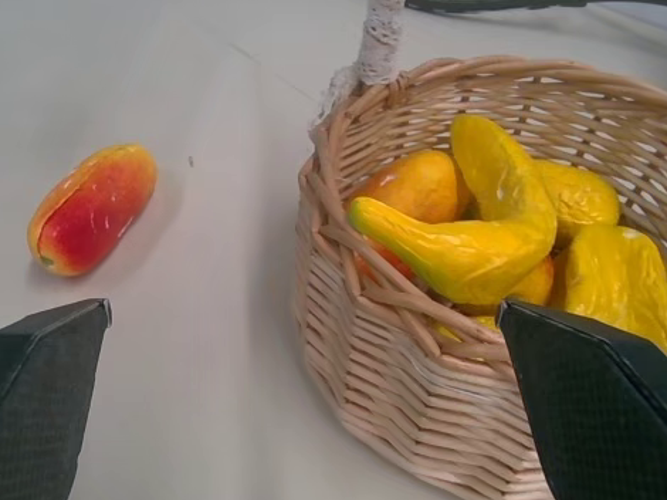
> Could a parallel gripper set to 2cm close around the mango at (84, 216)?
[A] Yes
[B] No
B
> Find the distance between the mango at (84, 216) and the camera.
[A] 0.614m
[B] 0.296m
B
